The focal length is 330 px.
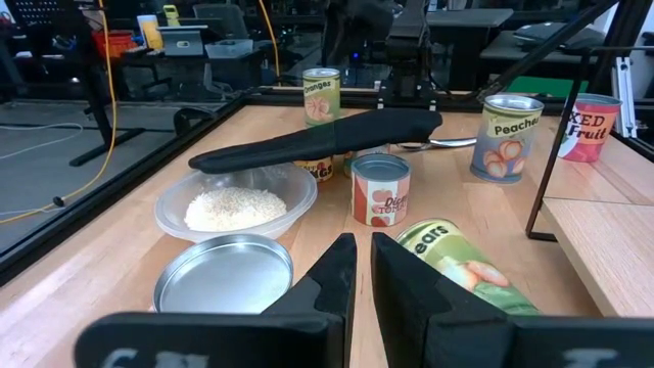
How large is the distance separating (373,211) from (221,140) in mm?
347

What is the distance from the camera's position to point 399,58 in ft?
2.144

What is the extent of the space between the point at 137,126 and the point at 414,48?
3.279 meters

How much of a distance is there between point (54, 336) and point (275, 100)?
595 mm

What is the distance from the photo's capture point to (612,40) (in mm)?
580

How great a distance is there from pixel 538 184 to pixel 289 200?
0.321 meters

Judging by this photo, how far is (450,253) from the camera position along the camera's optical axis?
21.9 cm

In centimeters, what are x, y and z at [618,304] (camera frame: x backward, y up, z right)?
(-20.9, -7.4, 18.4)

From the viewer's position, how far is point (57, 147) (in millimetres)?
2866

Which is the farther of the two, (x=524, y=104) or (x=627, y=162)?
(x=627, y=162)

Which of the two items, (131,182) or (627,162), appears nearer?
(131,182)

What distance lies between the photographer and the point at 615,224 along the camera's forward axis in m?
0.278

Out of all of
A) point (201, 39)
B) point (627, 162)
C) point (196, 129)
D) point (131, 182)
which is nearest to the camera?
point (131, 182)

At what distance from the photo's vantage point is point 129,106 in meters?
3.728

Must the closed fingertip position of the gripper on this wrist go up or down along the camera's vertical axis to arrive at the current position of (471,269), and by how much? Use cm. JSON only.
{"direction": "down", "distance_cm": 3.2}

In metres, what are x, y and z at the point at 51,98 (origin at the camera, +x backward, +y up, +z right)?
(-3.825, 1.041, -3.251)

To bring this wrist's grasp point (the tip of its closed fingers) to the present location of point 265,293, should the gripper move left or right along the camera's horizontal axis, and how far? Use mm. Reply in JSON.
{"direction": "left", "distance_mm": 41}

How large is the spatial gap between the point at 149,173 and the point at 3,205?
2384mm

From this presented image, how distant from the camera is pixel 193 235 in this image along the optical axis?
277 millimetres

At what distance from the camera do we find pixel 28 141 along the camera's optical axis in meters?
3.004

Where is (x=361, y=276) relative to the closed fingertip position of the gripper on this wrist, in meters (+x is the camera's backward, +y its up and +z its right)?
(-0.187, -0.060, 0.018)

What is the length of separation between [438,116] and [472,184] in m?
0.105

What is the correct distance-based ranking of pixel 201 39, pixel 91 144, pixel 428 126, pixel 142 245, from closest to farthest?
1. pixel 142 245
2. pixel 428 126
3. pixel 201 39
4. pixel 91 144

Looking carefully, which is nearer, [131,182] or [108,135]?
[131,182]

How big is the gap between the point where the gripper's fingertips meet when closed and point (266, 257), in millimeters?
84

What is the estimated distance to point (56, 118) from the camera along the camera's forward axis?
11.358ft

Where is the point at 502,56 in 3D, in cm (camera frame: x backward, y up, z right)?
(-92.3, 36.8, 48.5)
